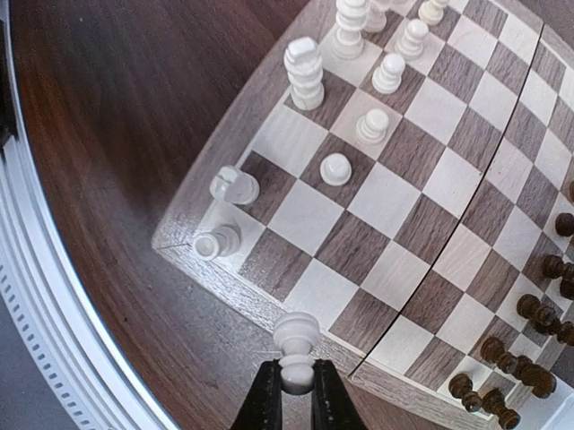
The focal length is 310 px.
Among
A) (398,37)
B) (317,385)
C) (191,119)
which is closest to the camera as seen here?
(317,385)

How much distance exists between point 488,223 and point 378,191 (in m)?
0.07

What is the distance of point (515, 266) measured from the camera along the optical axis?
14.9 centimetres

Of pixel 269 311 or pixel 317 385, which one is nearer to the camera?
pixel 317 385

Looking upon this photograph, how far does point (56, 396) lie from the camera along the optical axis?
0.678 ft

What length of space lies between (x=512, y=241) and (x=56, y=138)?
34.7 cm

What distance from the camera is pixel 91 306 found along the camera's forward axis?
199 mm

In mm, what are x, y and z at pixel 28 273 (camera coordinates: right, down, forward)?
(-243, 56, 204)

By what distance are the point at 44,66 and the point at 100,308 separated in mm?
235

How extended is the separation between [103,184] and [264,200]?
13.1 cm

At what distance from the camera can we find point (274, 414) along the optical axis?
0.206ft

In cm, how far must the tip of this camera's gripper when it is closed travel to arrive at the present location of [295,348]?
1.0

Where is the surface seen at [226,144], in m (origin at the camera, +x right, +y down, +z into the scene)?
(-0.036, -0.038, 0.163)

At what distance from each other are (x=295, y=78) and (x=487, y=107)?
0.12 metres

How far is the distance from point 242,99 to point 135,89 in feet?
0.32

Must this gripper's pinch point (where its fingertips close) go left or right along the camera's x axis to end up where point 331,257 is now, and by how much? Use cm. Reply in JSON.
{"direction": "right", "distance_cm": 1.9}

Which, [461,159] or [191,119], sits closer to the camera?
[461,159]

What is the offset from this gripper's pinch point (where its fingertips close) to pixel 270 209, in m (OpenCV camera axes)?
(-0.013, -0.056, 0.069)

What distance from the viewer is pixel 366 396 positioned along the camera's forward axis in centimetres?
18.4

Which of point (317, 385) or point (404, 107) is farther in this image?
point (404, 107)

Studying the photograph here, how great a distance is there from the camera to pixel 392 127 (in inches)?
6.09

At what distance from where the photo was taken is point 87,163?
0.650ft

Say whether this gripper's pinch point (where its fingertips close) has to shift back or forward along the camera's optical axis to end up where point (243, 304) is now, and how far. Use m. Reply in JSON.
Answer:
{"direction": "forward", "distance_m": 0.072}

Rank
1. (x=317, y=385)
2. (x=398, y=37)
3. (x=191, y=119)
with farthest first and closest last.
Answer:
(x=191, y=119) > (x=398, y=37) > (x=317, y=385)

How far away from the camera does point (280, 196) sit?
161mm

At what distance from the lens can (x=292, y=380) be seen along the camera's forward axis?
7.9 cm

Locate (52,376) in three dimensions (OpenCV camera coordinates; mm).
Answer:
(-237, 163, 206)
